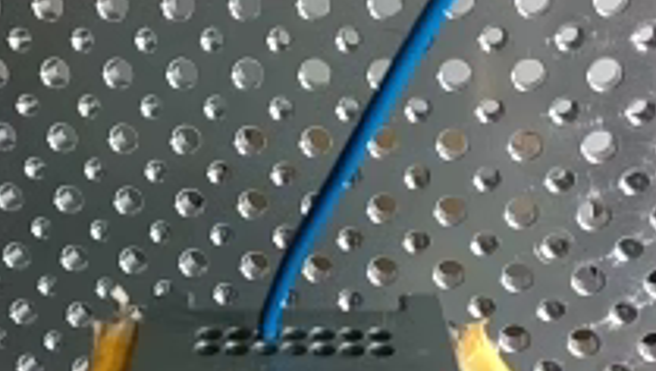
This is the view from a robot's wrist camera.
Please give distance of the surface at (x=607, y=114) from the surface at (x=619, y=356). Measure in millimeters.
74 mm.
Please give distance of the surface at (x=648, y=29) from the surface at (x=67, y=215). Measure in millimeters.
181 mm.
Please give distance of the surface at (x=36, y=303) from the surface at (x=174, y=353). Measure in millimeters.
209 mm.
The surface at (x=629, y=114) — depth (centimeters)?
26.9 cm.
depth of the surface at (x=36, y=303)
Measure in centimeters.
30.9 cm.
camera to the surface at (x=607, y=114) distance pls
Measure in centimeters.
26.8 cm.
